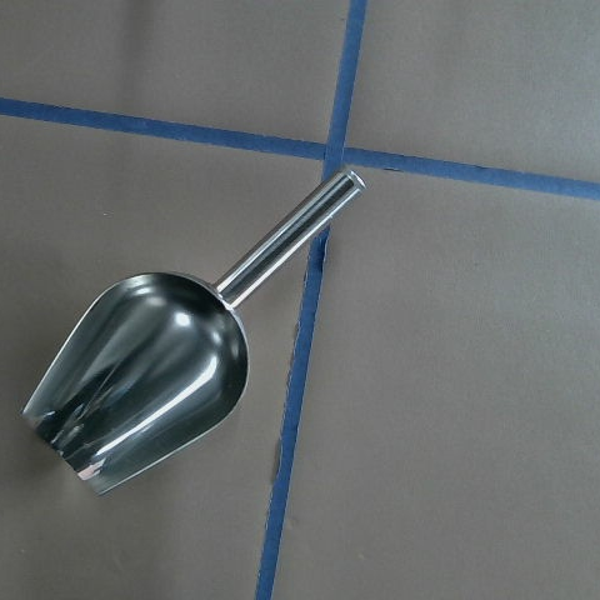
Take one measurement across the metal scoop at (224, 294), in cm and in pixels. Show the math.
Physical size ≈ 23.6 cm
Edge pixels: (62, 456), (349, 170)
Size in pixels = sqrt((349 - 62)^2 + (456 - 170)^2) = 405 px
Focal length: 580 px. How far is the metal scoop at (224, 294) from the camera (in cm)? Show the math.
Depth = focal length * physical size / size in pixels = 580 * 23.6 / 405 = 33.8 cm
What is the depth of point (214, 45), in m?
0.353
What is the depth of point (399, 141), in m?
0.352
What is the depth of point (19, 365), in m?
0.366
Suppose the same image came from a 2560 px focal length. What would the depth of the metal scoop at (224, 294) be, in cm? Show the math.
Depth = focal length * physical size / size in pixels = 2560 * 23.6 / 405 = 149.2 cm
